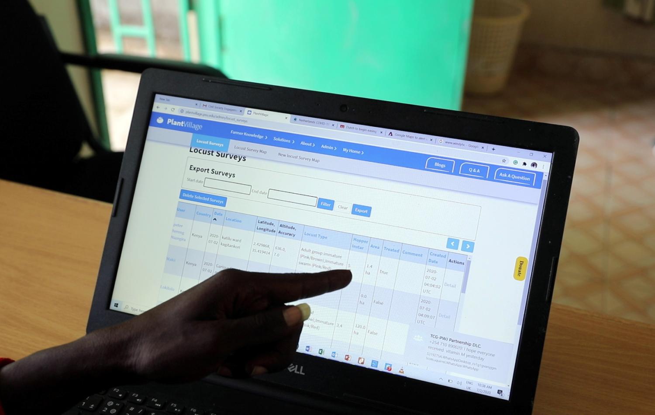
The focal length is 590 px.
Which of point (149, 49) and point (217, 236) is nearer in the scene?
point (217, 236)

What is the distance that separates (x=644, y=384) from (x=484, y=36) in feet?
8.49

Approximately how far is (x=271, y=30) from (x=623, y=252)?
156 cm

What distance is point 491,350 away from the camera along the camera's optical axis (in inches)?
23.3

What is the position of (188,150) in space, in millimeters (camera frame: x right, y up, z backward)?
(-158, 65, -669)

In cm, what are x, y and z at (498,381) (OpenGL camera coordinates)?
(17, -17, -59)

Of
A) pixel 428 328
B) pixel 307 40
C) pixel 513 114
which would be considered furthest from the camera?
pixel 513 114

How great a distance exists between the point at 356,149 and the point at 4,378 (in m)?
0.40

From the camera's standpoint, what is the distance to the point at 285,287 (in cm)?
51

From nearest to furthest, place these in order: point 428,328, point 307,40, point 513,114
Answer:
point 428,328 < point 307,40 < point 513,114

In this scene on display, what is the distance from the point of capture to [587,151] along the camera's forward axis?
8.96 ft

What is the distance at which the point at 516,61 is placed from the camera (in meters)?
3.40

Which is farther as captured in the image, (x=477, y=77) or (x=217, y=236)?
(x=477, y=77)

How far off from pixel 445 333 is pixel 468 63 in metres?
2.76

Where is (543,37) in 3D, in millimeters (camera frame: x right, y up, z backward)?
(1235, 967, -3344)

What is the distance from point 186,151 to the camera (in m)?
0.67

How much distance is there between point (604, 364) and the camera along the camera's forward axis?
726mm

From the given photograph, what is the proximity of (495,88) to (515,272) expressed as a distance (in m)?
2.77

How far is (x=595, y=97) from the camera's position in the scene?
10.5ft

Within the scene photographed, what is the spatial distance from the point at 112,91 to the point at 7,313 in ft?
7.90

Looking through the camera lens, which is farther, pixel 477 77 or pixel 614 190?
pixel 477 77

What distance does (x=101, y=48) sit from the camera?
293 centimetres

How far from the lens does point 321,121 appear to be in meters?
0.64
